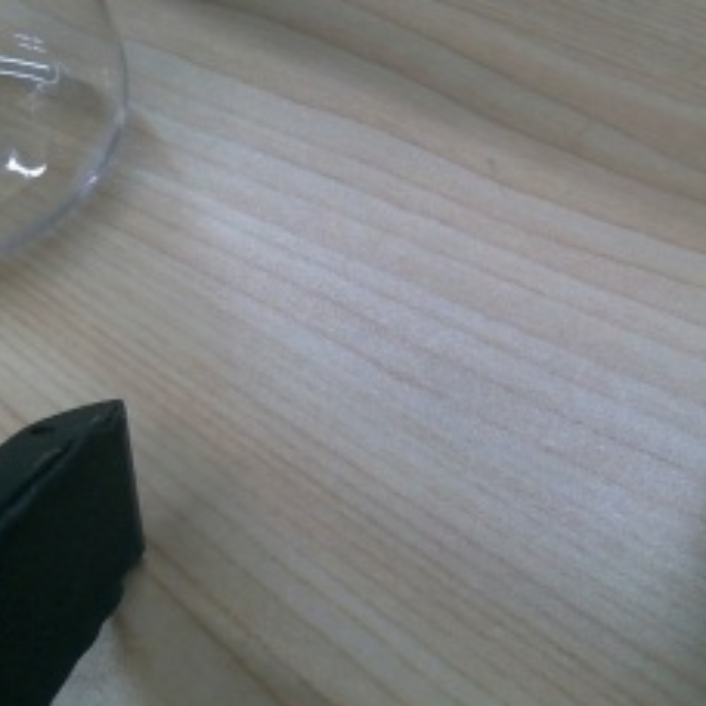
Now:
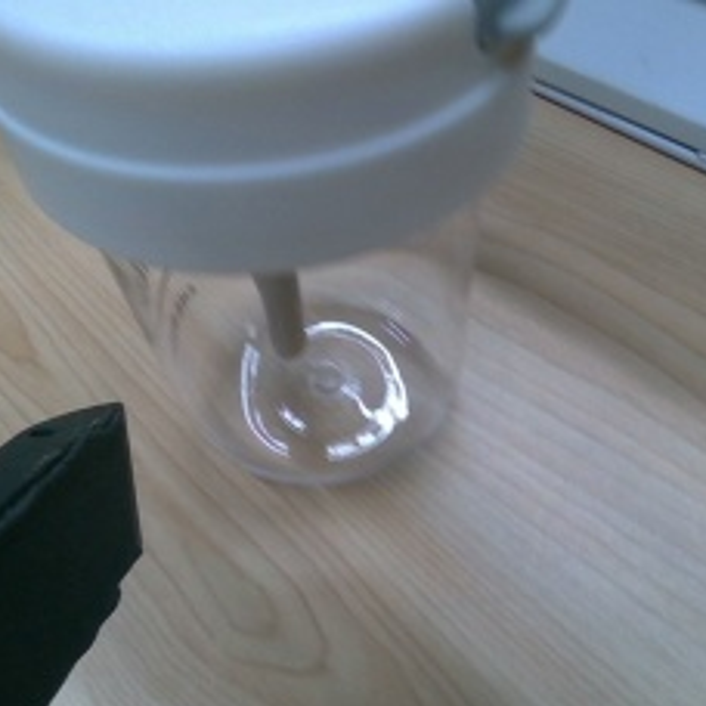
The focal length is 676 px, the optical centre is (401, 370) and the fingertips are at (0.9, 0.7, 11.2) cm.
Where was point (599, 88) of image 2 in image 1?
out of view
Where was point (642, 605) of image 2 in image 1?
[393, 373]
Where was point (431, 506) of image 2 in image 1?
[104, 290]
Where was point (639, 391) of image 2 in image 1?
[399, 116]
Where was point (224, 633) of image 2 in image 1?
out of view
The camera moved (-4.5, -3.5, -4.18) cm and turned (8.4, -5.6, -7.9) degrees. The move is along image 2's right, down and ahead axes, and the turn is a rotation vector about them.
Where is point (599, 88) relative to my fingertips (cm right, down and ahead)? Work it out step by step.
In image 1: out of view, so can't triangulate
Depth ≈ 23.8 cm
Right of the camera = (x - centre x) * depth / focal length = (599 - 401) * 23.8 / 676 = 7.0 cm
Down from the camera = (y - centre y) * depth / focal length = (88 - 370) * 23.8 / 676 = -9.9 cm
From the fingertips = (right, down, depth) - fingertips = (7.0, -9.9, 23.8) - (0.9, 0.7, 11.2) = (6.1, -10.6, 12.6) cm
Between the fingers? no
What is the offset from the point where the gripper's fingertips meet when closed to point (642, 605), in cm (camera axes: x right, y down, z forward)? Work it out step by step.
In image 1: (393, 373)
Lens distortion: small
Corrected for the turn = (393, 373) rotated by (-8.4, 5.6, 7.9) degrees = (452, 476)
Parallax in x = 452 - 642 = -190 px
Pixels from centre = 452 - 401 = 51 px
Depth = (focal length * move right - pixels from centre * move ahead) / parallax = (676 * (-4.5) - 51 * (-4.18)) / (-190) = (-3042 - (-213.18)) / (-190) = -2828.82 / (-190) = 14.9 cm
Right of the camera = (x - centre x) * depth / focal length = (642 - 401) * 14.9 / 676 = 5.3 cm
Down from the camera = (y - centre y) * depth / focal length = (605 - 370) * 14.9 / 676 = 5.2 cm
From the fingertips = (right, down, depth) - fingertips = (5.3, 5.2, 14.9) - (0.9, 0.7, 11.2) = (4.4, 4.5, 3.7) cm
Between the fingers? no
